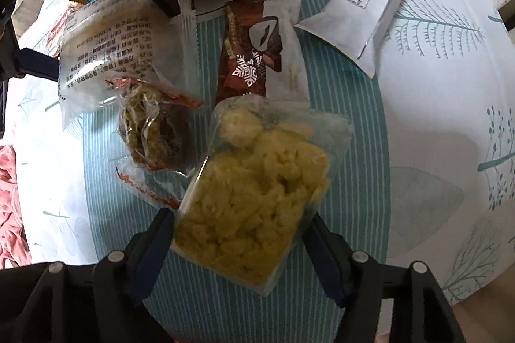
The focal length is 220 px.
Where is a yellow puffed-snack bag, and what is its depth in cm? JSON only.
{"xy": [255, 193], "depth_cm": 9.4}
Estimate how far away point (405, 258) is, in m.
0.105
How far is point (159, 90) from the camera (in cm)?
10.3
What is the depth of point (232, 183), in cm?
9.6
